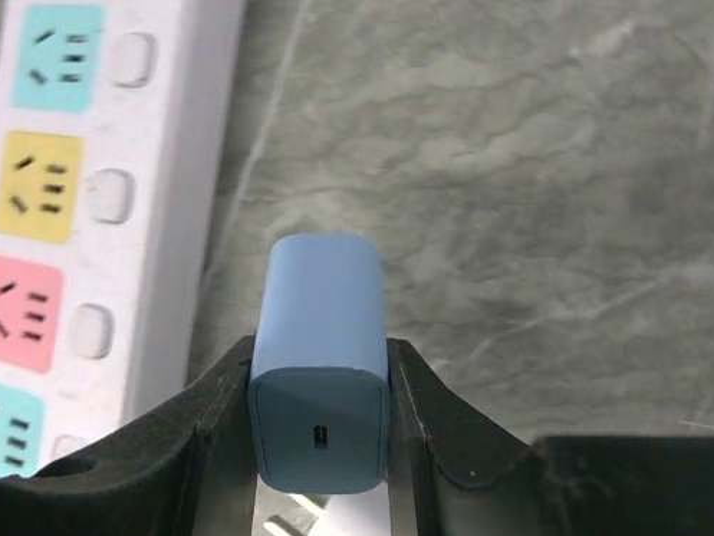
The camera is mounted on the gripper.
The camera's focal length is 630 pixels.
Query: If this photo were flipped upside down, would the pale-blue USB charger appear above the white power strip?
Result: yes
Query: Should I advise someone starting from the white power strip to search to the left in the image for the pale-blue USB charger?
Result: no
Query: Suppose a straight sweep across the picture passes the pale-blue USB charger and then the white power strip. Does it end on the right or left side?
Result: left
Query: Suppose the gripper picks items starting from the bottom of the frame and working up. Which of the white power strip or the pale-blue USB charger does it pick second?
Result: the white power strip
